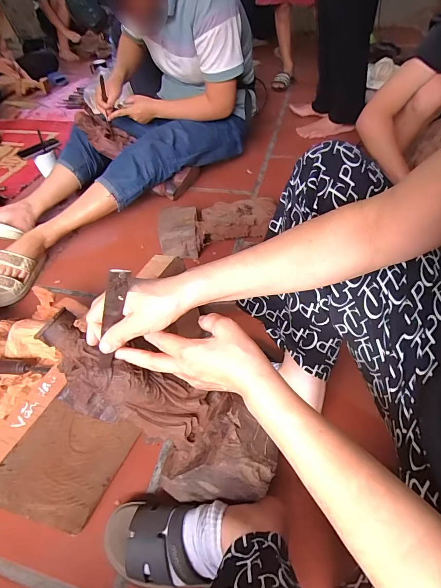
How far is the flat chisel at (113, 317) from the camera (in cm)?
34.8
